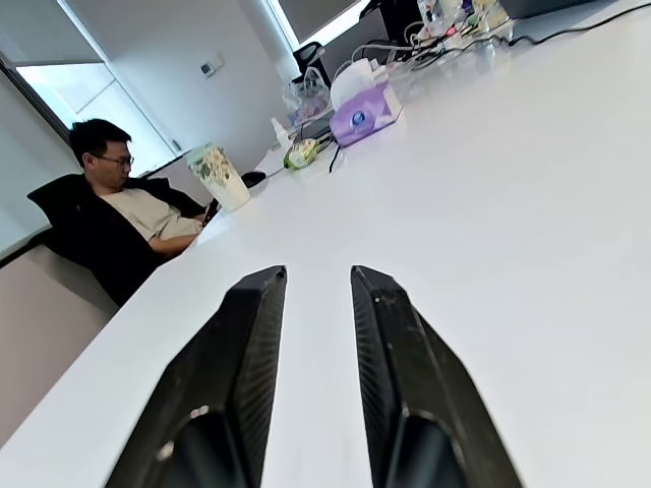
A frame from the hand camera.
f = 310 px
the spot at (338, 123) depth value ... 0.619 m
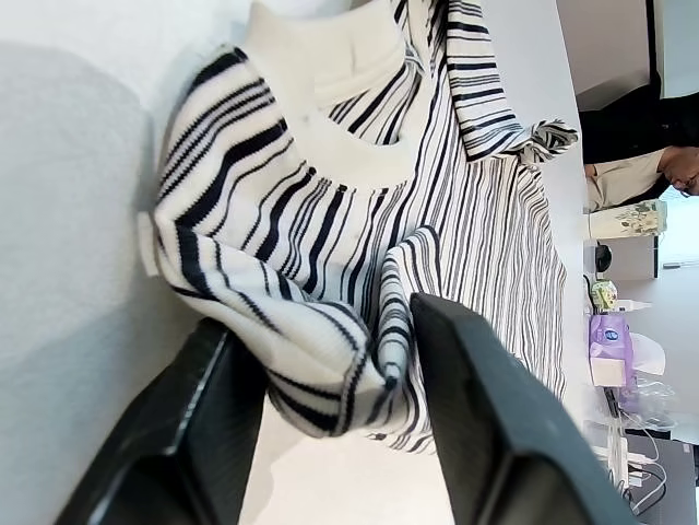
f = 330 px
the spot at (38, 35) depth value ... 0.064 m
